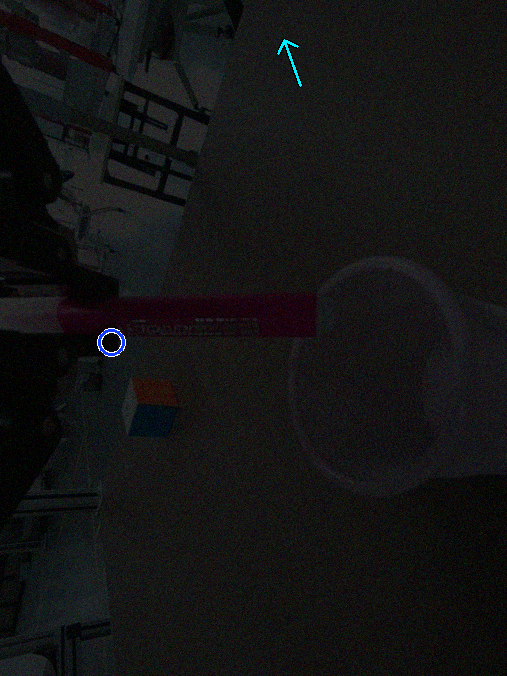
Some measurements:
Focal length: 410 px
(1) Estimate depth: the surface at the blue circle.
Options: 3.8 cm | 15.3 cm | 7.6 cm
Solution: 15.3 cm
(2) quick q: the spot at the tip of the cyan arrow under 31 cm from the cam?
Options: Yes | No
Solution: No
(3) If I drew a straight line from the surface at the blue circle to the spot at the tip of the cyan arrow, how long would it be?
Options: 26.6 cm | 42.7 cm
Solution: 42.7 cm
